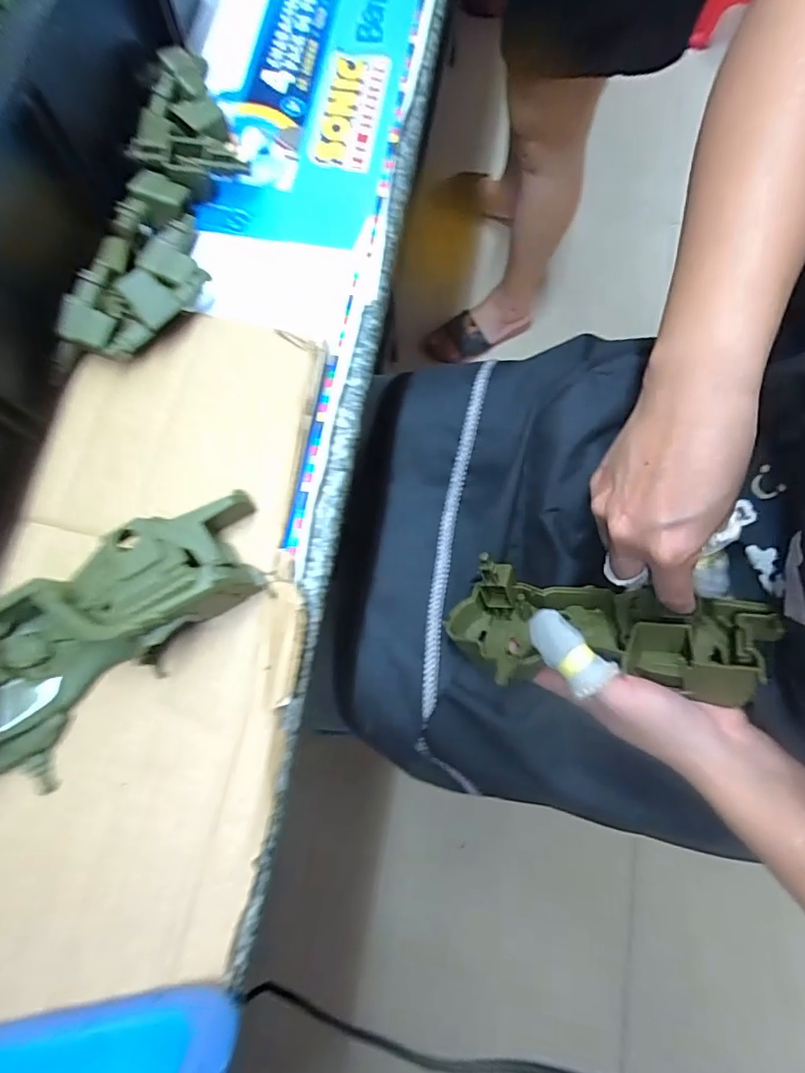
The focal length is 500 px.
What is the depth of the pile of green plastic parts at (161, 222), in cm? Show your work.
Endpoints: (186, 48), (68, 355)
Actual size: about 18.1 cm
Size in the image = sqrt((186 - 68)^2 + (355 - 48)^2) = 329 px
Distance from the camera = focal length * actual size / size in the image = 500 * 18.1 / 329 = 27.5 cm
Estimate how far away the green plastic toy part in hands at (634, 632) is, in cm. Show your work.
Endpoints: (450, 613), (766, 666)
Actual size: about 19.7 cm
Size in the image = sqrt((766 - 450)^2 + (666 - 613)^2) = 320 px
Distance from the camera = focal length * actual size / size in the image = 500 * 19.7 / 320 = 30.8 cm
